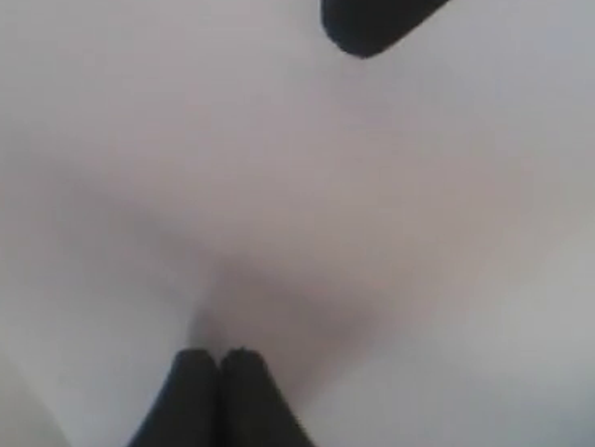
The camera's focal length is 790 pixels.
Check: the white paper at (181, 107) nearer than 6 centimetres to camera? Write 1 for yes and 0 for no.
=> 0
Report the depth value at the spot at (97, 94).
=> approximately 13.5 centimetres
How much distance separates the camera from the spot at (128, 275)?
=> approximately 12.8 centimetres
